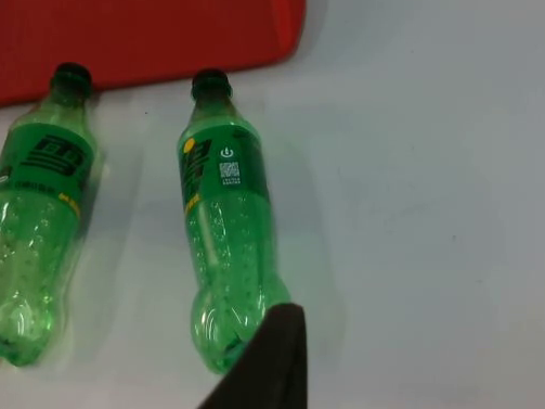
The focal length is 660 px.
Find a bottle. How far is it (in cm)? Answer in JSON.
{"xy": [219, 149], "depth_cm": 44.3}
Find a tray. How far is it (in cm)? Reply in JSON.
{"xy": [144, 1], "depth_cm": 64.6}
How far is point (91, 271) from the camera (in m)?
0.460
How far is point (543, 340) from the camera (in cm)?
41.2
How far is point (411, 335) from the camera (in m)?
0.418
